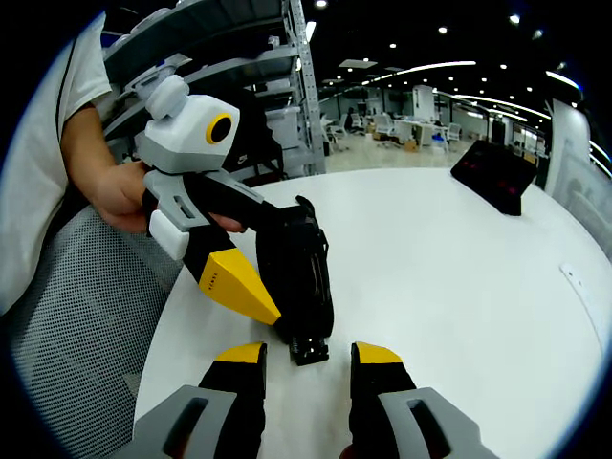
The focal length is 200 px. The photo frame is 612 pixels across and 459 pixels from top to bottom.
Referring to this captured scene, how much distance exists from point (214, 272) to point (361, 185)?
0.353 m

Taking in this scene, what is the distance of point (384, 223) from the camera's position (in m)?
0.263

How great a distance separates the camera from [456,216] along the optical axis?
259 millimetres

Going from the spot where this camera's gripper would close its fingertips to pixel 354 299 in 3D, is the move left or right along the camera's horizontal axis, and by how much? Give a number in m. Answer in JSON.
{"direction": "right", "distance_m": 0.037}

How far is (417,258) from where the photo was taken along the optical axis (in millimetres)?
203

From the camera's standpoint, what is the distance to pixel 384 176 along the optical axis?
425mm

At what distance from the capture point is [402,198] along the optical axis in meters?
0.320

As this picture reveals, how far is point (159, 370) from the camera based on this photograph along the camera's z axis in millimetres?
121

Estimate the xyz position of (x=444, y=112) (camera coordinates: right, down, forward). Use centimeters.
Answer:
(370.7, -358.1, 375.5)

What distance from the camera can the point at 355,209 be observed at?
30.4 centimetres

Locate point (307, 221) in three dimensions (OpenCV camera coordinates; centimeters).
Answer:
(-0.1, -1.5, 14.0)

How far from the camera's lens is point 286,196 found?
0.403m

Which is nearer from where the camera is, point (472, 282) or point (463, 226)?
point (472, 282)

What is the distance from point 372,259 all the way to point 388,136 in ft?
15.187

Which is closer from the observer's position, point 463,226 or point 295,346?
point 295,346

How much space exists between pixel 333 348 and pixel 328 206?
0.237m

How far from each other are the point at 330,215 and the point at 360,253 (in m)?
0.098

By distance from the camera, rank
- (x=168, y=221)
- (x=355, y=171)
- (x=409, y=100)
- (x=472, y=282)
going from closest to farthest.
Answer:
(x=168, y=221)
(x=472, y=282)
(x=355, y=171)
(x=409, y=100)

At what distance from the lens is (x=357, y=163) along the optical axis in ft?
9.136

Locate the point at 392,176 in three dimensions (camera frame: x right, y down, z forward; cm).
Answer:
(19.2, -15.3, 42.1)

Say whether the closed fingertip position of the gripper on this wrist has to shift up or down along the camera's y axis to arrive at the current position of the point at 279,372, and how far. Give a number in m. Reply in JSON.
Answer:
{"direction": "down", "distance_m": 0.035}

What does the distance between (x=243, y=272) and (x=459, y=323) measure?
7.08 inches

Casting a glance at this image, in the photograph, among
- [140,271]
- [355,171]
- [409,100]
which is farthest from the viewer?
[409,100]

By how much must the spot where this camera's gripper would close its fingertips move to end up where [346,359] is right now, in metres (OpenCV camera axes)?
(0.024, 0.025, 0.007)

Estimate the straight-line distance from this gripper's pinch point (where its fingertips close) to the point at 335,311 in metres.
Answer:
0.046

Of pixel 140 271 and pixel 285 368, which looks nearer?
pixel 285 368

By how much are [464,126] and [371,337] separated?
20.208 feet
